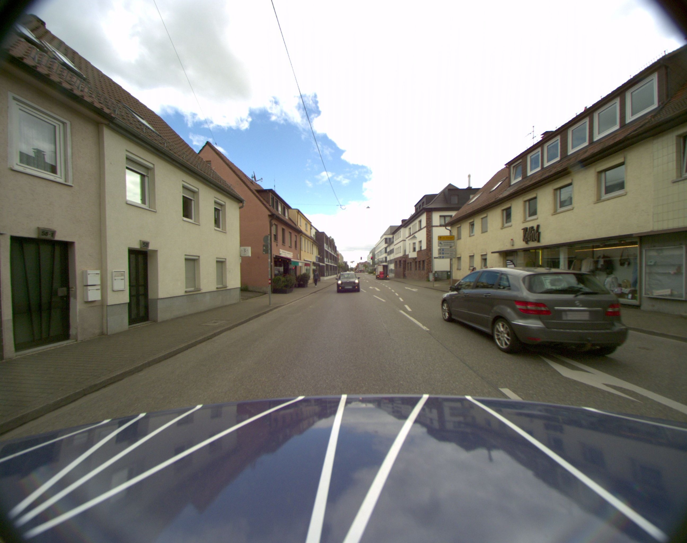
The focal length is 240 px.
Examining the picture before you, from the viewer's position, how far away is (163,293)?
749 centimetres

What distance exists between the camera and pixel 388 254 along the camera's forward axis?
75863 millimetres

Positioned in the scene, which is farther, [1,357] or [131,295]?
[131,295]

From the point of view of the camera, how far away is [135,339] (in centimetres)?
597

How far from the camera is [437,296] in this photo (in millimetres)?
15836

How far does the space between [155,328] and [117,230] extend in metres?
2.91

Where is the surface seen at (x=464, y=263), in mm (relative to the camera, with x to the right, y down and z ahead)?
(10351, -893, 20911)

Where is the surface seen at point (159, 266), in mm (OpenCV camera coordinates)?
(-5654, -236, 7367)

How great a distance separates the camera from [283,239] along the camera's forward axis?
20.5 meters

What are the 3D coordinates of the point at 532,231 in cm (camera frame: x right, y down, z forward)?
(1002, -230, 1286)

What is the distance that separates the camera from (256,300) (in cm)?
1390

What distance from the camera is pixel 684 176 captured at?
7.18 meters

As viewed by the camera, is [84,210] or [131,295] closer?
[84,210]

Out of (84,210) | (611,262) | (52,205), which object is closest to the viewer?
(52,205)

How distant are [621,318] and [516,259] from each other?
42.3 ft

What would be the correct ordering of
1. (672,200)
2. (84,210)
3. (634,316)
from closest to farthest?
(634,316)
(84,210)
(672,200)

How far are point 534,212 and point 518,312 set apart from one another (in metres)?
13.6

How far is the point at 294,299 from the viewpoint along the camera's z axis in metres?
15.1

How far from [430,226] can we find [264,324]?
27.6m

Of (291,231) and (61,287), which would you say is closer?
(61,287)

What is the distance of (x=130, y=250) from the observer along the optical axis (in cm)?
643

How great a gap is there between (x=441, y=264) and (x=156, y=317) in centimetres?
2987

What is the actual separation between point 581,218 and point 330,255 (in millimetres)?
49986
